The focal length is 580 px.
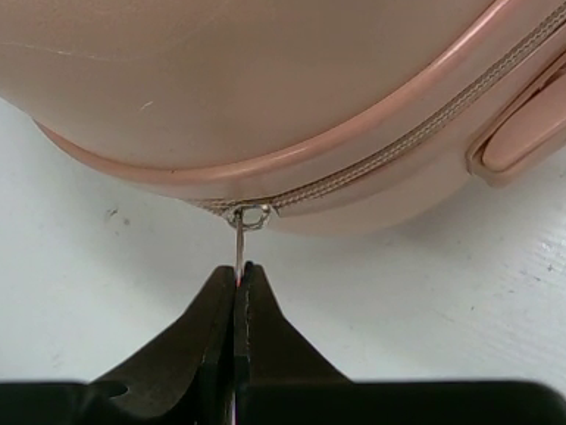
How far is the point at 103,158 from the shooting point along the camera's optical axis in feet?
0.47

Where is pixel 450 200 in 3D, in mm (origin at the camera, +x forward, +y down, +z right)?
(258, -5, 74)

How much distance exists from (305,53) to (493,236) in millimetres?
171

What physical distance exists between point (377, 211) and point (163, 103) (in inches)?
3.30

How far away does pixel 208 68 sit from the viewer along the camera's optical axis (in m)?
0.10

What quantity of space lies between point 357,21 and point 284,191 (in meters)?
0.05

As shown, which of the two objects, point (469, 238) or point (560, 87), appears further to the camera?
point (469, 238)

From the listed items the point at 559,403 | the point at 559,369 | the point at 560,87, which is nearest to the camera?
the point at 559,403

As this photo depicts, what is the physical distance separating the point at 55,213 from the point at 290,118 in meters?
0.26

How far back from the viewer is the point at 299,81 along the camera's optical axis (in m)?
0.11

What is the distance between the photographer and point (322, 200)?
14.7cm

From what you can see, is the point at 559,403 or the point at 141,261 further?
the point at 141,261

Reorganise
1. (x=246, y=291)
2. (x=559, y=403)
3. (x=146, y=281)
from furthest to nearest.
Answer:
(x=146, y=281) → (x=246, y=291) → (x=559, y=403)

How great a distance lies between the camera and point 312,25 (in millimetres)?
100

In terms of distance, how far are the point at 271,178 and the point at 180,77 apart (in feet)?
0.11

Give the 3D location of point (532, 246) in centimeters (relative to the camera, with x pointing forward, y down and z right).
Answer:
(24.1, 1.4, 10.2)

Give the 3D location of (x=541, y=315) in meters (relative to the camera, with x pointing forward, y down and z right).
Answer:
(0.234, 0.041, 0.103)

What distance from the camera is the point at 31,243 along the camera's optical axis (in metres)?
0.34

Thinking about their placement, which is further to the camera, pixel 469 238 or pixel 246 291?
pixel 469 238

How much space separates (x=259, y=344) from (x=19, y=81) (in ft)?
0.23

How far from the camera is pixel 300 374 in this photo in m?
0.08

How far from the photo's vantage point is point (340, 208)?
0.16 m

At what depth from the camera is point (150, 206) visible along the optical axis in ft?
1.03
